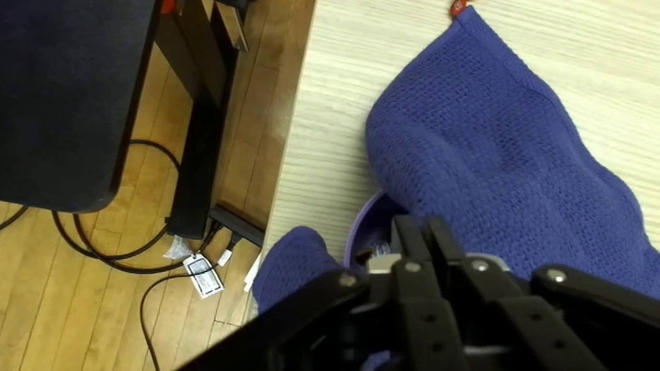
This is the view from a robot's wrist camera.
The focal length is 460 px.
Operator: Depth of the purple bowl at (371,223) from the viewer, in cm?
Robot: 29.7
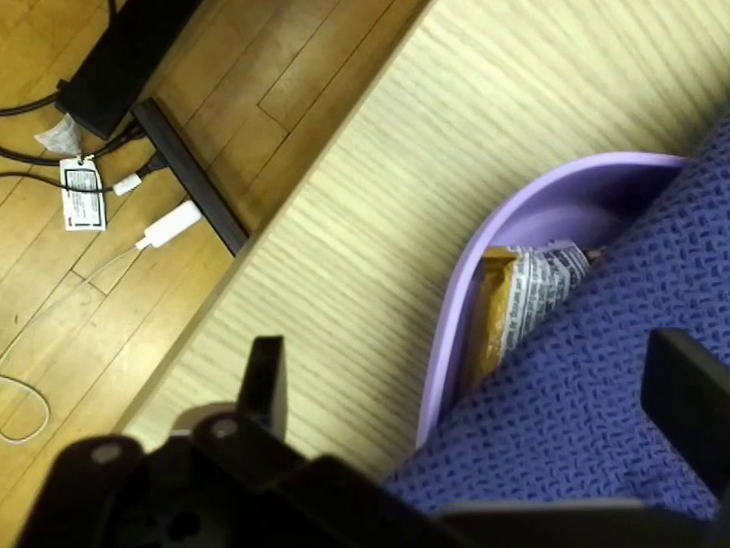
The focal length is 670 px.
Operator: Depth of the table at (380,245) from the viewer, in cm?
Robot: 22.8
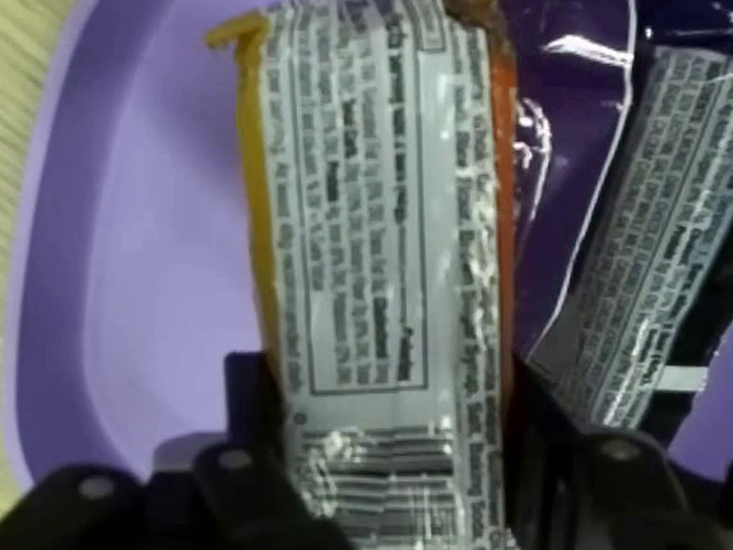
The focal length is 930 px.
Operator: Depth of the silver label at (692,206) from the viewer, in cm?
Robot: 20.5
